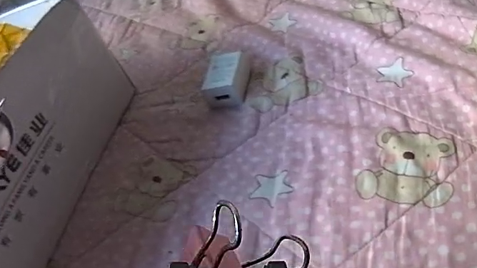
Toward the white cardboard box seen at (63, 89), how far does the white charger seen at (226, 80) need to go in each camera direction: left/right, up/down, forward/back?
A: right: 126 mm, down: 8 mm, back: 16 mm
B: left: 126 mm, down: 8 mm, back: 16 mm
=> B
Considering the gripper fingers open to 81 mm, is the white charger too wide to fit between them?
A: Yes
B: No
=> B
